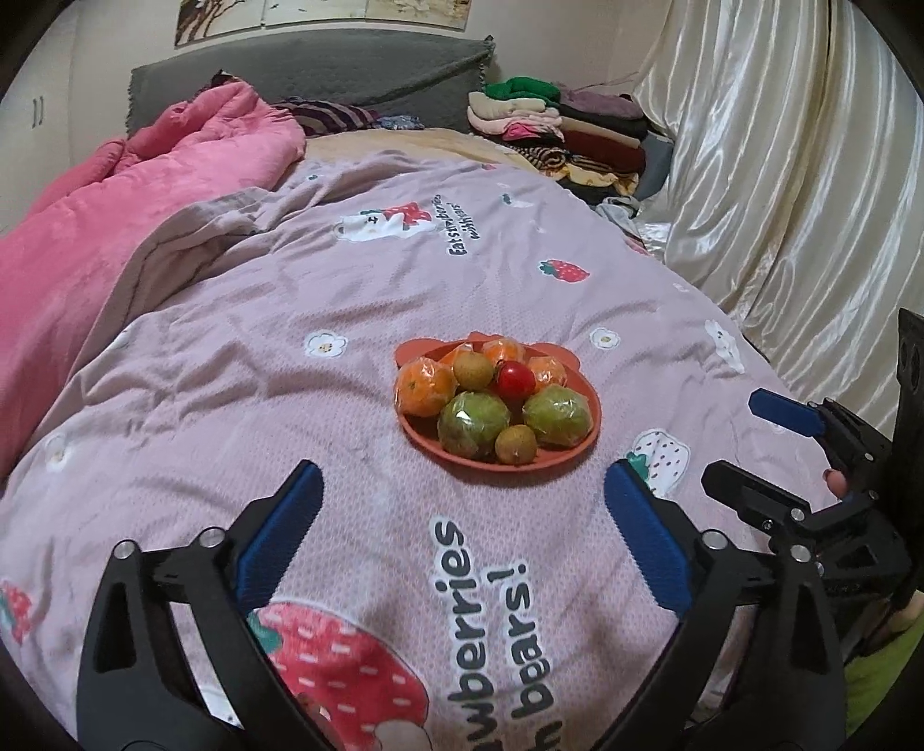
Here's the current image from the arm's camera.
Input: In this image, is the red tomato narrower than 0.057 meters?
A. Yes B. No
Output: A
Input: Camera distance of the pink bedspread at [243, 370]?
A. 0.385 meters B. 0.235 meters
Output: B
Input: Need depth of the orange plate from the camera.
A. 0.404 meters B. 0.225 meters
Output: B
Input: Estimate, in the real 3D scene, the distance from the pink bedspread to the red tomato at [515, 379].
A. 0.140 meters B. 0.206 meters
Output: B
